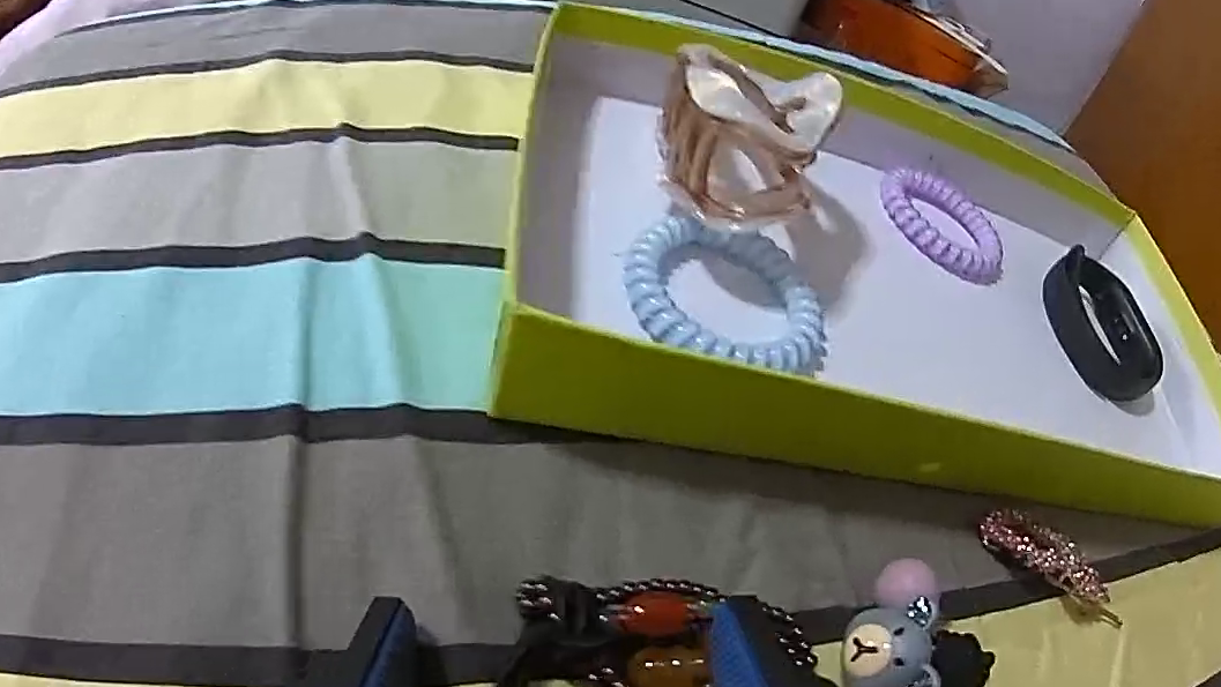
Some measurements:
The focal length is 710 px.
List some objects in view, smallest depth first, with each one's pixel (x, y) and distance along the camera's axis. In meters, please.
- pink glitter hair clip: [1013, 537], 0.154 m
- beige hair claw clip: [738, 143], 0.159 m
- blue spiral hair tie: [802, 351], 0.170 m
- purple spiral hair tie: [982, 262], 0.215 m
- black wristband: [1096, 320], 0.231 m

